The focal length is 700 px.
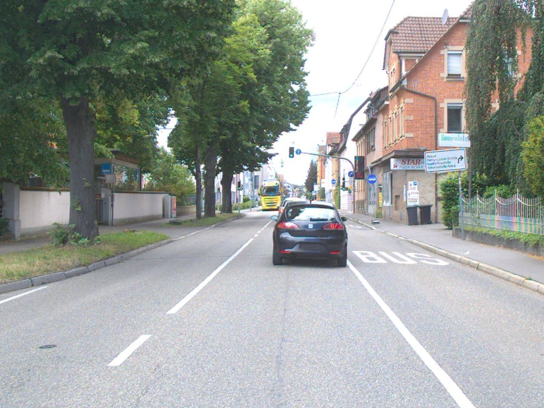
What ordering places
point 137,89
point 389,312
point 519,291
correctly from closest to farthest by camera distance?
point 389,312
point 519,291
point 137,89

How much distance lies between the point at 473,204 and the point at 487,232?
457 cm

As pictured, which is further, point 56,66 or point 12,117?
point 12,117

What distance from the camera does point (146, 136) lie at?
34314 millimetres

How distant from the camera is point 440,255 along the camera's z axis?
19.6m

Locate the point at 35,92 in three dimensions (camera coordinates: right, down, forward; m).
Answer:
(-5.68, -2.56, 17.10)

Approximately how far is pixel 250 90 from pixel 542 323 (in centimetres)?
3944

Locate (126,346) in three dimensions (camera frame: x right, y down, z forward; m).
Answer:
(-1.54, 1.44, 7.49)

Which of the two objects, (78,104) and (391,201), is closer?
(78,104)

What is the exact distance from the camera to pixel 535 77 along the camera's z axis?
26509 mm

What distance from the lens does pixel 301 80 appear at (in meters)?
57.6

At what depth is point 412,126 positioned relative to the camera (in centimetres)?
3919

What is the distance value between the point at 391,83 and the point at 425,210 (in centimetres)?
1085

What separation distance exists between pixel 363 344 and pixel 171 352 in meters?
2.01

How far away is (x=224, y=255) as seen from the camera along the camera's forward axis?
19236mm

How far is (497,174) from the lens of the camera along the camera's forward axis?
3248 cm

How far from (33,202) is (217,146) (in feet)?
76.6

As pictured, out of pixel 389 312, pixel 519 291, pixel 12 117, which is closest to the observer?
pixel 389 312

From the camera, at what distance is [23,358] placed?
7177 mm

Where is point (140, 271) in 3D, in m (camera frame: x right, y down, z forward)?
(-2.92, 1.43, 15.70)

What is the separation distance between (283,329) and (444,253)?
509 inches

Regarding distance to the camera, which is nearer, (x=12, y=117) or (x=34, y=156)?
(x=12, y=117)

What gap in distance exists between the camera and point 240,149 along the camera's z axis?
5690cm
